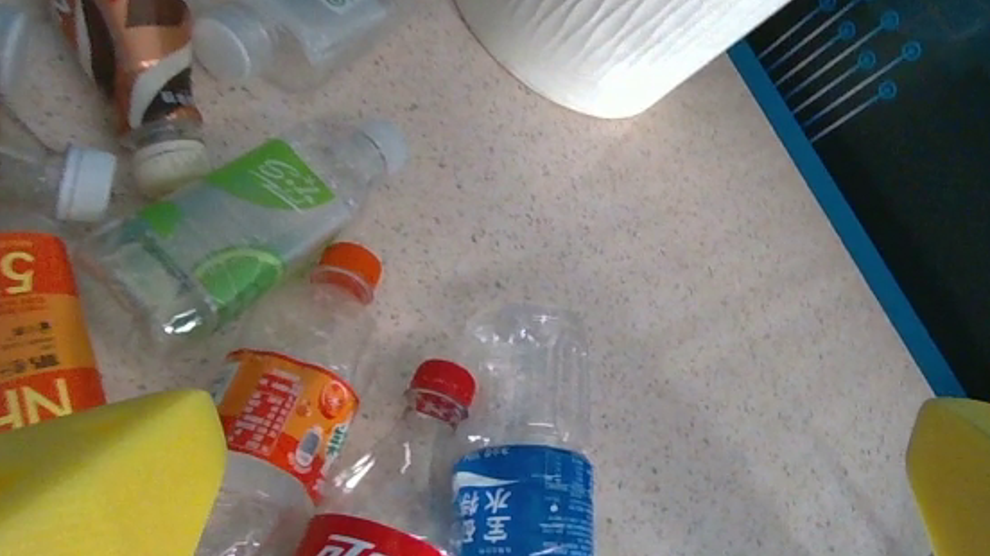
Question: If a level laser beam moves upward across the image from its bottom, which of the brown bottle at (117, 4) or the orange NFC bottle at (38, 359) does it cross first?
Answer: the orange NFC bottle

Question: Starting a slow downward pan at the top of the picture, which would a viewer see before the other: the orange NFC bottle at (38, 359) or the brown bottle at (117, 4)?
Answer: the brown bottle

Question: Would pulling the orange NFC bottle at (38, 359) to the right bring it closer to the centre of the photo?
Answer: yes

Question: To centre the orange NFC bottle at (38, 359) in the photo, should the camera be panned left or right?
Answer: left

